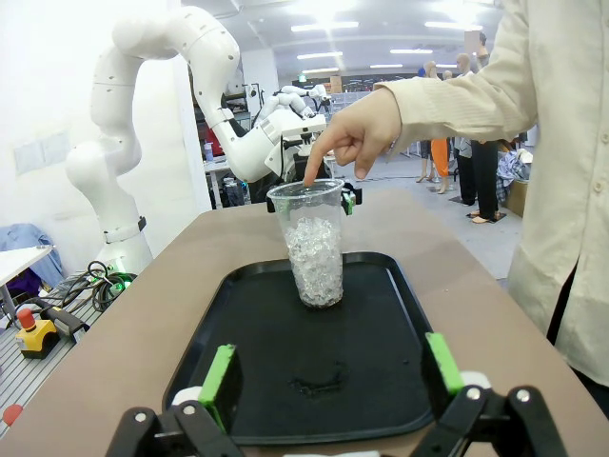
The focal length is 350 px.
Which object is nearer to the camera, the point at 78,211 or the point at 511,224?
the point at 78,211

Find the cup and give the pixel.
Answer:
(314,242)

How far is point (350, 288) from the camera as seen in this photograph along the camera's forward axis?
1.433ft

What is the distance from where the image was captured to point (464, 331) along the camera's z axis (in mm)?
313

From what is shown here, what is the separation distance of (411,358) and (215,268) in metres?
0.38

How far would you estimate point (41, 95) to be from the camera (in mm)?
1650

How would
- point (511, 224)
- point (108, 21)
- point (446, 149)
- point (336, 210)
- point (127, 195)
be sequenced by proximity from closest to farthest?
point (336, 210), point (127, 195), point (108, 21), point (511, 224), point (446, 149)

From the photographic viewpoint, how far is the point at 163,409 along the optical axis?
276mm

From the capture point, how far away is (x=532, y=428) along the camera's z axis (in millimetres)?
66

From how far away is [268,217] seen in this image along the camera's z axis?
2.656ft

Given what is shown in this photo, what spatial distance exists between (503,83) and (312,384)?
1.407ft

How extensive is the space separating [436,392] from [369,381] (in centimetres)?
19.0

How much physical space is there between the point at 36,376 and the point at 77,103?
1.81 meters

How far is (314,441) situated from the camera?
0.23 metres

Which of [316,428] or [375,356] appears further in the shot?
[375,356]

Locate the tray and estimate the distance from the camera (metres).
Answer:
[285, 371], 0.310 metres

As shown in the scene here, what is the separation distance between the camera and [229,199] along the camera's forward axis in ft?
11.25

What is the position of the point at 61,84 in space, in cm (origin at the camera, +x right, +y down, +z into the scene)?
(-146.1, -95.8, 163.4)

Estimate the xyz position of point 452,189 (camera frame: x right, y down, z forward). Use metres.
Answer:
(1.925, -0.618, 4.012)
